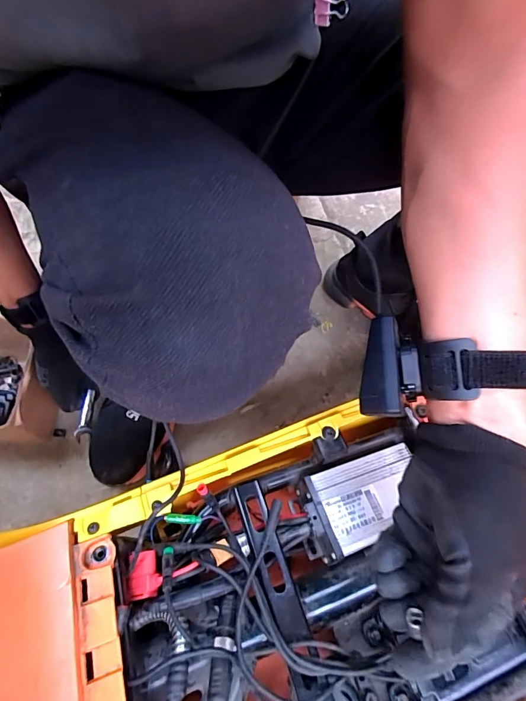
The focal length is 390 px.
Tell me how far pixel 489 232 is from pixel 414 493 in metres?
0.164

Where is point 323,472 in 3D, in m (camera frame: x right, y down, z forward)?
(0.053, 0.108, 0.346)

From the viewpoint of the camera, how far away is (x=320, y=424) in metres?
0.361

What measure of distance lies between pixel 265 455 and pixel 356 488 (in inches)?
3.28

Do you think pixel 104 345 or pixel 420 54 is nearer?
pixel 104 345

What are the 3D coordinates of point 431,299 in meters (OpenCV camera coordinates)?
(0.102, -0.031, 0.237)

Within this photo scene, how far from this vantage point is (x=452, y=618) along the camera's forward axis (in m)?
0.207

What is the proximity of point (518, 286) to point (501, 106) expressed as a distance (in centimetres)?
9.4

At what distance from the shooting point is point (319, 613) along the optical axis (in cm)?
31.0

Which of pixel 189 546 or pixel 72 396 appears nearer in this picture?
pixel 189 546

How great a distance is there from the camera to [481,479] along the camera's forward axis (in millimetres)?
209

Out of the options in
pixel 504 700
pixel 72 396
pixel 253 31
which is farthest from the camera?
pixel 72 396

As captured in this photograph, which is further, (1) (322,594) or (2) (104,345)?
(1) (322,594)

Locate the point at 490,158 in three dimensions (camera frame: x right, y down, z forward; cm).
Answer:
(12.2, -10.3, 21.0)

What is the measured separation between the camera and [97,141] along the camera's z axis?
0.181 metres

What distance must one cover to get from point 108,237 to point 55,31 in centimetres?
15.2

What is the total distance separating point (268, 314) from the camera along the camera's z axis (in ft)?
0.519

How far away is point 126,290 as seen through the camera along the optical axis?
0.143 meters

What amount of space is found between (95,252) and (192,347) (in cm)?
5.3

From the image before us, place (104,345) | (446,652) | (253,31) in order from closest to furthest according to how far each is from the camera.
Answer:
1. (104,345)
2. (446,652)
3. (253,31)

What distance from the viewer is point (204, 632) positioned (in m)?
0.299

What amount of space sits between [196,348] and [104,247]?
52 mm

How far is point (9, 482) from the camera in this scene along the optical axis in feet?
1.801
